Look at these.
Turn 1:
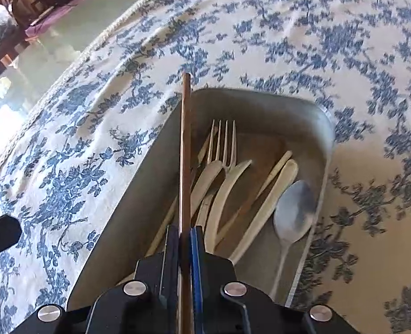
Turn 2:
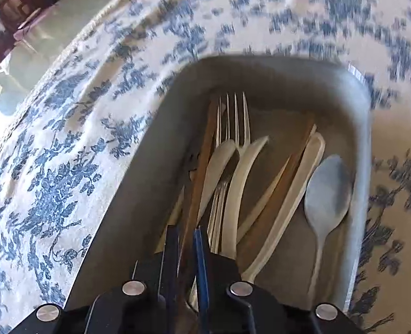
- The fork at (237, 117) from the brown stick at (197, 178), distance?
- 5.6 centimeters.
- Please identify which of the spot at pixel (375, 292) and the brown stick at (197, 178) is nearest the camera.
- The spot at pixel (375, 292).
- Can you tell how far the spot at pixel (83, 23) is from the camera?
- 46.3 centimeters.
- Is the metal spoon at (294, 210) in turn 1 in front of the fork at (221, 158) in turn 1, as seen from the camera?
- Yep.
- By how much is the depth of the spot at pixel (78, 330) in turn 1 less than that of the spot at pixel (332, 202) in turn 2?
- 8.1 centimeters.
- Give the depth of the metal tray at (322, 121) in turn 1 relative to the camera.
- 18.5 centimeters.
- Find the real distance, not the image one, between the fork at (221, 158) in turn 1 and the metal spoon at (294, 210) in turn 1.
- 7.8 centimeters.
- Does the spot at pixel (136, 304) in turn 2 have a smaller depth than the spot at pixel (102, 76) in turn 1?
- Yep.
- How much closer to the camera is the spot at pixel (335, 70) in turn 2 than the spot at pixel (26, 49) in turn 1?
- 48.5 centimeters.
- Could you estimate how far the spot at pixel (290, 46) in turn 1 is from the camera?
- 31.2 centimeters.
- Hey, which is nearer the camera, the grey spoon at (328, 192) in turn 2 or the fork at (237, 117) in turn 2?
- The grey spoon.
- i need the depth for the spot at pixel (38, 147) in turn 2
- 28.1 centimeters.
